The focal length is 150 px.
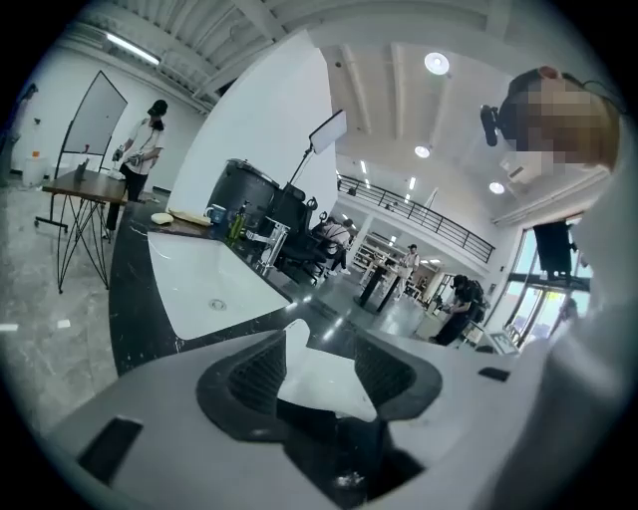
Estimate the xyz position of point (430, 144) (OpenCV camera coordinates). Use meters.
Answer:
(4.244, -4.369, 4.239)

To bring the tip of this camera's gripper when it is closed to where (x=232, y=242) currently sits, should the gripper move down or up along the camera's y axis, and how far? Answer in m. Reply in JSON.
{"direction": "up", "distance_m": 0.120}

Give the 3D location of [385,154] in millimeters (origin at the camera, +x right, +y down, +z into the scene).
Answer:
(2893, -4594, 5660)

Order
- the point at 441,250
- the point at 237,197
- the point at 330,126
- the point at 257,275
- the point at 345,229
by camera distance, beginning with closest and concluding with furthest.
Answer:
the point at 257,275, the point at 330,126, the point at 237,197, the point at 345,229, the point at 441,250

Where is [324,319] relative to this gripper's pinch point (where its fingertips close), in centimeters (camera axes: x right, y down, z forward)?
(0.3, 12.5, 30.3)

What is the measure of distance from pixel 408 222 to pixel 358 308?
4545mm

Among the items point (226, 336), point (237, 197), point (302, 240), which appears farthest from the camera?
point (302, 240)

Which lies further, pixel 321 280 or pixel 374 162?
pixel 374 162

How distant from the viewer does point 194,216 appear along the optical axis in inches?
22.20

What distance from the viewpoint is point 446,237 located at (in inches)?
187.19

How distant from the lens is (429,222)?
17.178 feet

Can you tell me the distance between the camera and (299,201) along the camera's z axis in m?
1.997

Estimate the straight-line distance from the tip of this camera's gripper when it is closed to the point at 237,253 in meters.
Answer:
0.542

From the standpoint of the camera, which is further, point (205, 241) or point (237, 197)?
point (237, 197)

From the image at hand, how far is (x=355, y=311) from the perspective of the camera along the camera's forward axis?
2181 millimetres

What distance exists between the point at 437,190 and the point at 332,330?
7499mm

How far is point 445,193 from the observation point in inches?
195.91

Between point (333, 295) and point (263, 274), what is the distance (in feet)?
6.605

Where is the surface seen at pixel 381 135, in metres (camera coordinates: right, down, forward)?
(2.627, -5.267, 5.204)

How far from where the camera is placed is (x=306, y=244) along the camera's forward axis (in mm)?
2020

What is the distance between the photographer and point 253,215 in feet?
4.940

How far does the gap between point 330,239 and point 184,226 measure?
233.9 cm

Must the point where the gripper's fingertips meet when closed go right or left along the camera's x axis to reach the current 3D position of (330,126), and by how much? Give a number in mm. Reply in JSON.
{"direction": "right", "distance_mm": 77}

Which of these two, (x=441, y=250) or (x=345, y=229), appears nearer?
(x=345, y=229)

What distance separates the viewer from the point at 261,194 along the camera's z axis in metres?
1.462

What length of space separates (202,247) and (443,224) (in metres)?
7.104

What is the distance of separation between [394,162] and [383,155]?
1.943ft
